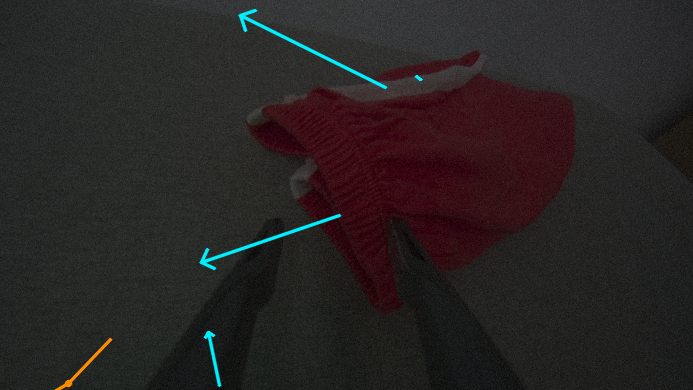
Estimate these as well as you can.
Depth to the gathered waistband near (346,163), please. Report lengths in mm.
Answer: 106
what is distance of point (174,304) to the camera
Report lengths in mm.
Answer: 100
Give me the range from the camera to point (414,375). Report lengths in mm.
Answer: 107
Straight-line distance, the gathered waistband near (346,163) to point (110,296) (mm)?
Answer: 102
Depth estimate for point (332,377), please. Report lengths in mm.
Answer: 100
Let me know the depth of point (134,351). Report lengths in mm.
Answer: 90
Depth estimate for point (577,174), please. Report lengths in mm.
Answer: 216
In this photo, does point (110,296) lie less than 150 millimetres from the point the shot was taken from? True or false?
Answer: True.
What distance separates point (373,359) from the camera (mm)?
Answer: 107
